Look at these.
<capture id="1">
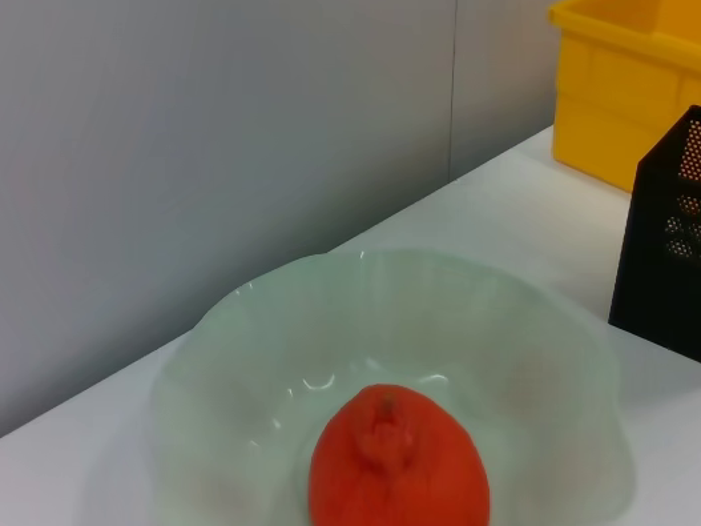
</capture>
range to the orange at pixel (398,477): 32.9 centimeters
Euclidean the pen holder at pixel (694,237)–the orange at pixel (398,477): 19.4 centimeters
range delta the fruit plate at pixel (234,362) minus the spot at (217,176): -7.6 centimeters
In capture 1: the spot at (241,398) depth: 41.1 centimeters
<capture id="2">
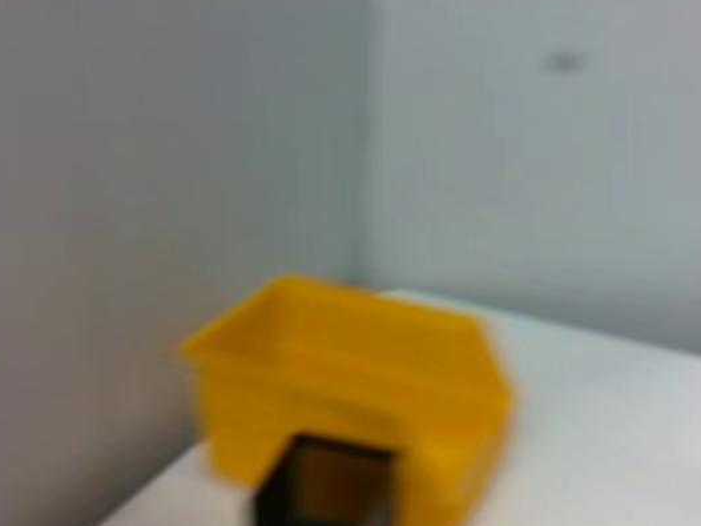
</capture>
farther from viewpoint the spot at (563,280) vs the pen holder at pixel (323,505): The spot at (563,280)
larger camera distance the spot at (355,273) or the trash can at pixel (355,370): The spot at (355,273)
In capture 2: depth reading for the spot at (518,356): 79.7 centimeters
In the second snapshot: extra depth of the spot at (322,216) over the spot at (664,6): 11.4 centimeters
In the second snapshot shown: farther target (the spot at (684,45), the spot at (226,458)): The spot at (684,45)
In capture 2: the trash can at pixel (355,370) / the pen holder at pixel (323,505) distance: 16.9 centimeters
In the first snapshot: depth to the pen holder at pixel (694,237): 40.5 centimeters
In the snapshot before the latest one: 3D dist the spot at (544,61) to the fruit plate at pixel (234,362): 39.1 centimeters
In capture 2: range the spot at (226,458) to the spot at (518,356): 32.0 centimeters
